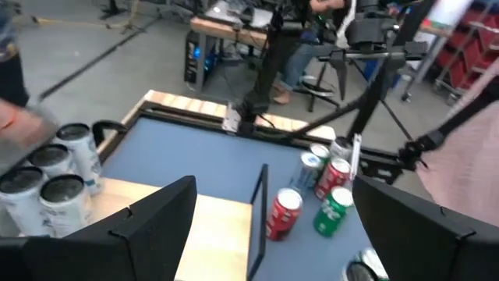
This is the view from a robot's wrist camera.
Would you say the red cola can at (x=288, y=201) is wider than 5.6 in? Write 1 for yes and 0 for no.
0
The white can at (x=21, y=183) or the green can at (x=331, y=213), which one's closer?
The white can
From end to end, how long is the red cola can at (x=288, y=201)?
12.9 cm
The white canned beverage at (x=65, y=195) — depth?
36.1 cm
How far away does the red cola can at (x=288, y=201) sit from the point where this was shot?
54.5 cm
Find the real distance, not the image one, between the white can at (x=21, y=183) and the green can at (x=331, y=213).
57.7 cm
